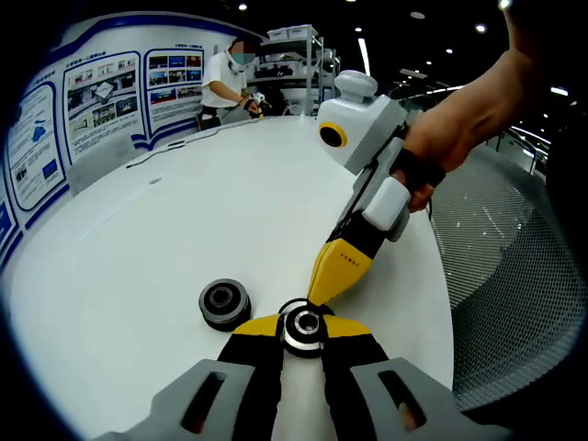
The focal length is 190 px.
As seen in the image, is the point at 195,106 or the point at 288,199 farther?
the point at 195,106

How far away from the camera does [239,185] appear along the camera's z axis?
1.131 ft

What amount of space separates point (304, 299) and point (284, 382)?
0.067 meters

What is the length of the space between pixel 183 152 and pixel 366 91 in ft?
2.299

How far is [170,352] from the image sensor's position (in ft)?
0.356

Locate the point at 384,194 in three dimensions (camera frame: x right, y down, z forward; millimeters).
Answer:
(54, -19, 112)

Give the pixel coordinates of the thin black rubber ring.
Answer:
(292, 304)

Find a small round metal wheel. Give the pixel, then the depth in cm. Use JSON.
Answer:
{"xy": [303, 329], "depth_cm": 12.0}

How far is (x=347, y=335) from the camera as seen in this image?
0.078 meters

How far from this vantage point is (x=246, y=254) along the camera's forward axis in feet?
0.672

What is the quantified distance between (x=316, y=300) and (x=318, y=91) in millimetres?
3241

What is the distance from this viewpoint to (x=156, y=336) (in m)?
0.117

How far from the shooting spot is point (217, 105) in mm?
1201

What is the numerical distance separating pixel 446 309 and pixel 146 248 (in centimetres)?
36.3

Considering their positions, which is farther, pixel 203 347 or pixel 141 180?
pixel 141 180

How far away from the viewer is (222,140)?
719 mm

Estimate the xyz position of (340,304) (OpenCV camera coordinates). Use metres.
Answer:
(0.037, 0.068, 0.156)

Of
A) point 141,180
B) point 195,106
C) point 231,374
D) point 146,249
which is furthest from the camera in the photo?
point 195,106

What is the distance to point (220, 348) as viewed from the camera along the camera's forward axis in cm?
12.0
